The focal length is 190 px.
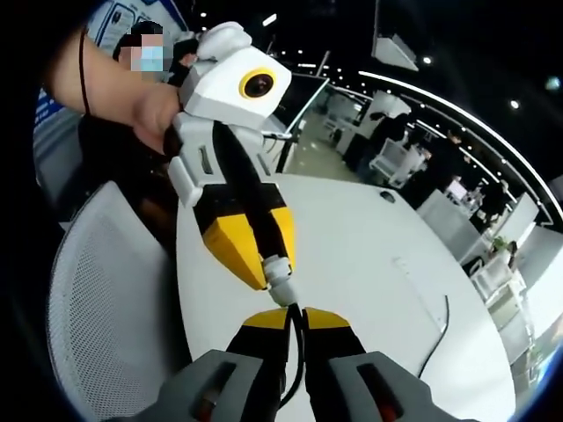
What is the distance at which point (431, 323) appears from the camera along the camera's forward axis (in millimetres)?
354

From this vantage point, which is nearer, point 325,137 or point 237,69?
point 237,69

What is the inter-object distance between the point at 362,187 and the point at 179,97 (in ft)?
2.98

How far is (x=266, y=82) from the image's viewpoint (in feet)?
0.37

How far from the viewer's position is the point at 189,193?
9.7cm

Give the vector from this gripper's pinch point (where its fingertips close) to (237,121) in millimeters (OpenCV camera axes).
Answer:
(-47, -141, 7)

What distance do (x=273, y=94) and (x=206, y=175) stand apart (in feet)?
0.28

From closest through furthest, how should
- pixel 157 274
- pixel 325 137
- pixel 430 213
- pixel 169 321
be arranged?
pixel 169 321 < pixel 157 274 < pixel 430 213 < pixel 325 137

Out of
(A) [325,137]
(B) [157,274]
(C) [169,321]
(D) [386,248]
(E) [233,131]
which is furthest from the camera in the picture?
(A) [325,137]

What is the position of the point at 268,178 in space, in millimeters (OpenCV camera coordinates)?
(-17, -31, 143)

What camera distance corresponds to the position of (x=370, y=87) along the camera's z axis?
4.21m

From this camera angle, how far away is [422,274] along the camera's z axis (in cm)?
51.3

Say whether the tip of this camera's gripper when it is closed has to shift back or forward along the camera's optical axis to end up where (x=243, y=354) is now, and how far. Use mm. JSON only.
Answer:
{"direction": "back", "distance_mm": 69}

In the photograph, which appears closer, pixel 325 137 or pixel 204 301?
pixel 204 301

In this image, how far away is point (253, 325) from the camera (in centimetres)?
8.0

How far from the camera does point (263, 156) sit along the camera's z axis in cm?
14.8

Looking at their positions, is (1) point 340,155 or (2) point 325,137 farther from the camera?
(2) point 325,137

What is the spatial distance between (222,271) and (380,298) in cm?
36.4

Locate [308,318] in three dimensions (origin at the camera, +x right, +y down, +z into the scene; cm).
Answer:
(1.0, 5.4, 9.0)

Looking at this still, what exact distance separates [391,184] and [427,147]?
127.8 cm

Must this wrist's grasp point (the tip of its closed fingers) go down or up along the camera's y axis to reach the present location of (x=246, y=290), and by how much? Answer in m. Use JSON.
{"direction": "down", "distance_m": 0.065}

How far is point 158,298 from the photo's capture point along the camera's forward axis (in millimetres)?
242

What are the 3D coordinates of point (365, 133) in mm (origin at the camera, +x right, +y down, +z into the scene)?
(1439, -1641, 3081)

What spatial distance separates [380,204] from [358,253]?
0.44 metres

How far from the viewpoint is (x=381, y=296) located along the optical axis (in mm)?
390

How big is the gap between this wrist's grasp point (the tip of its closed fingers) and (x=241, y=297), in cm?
20.3

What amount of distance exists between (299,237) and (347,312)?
0.21 meters
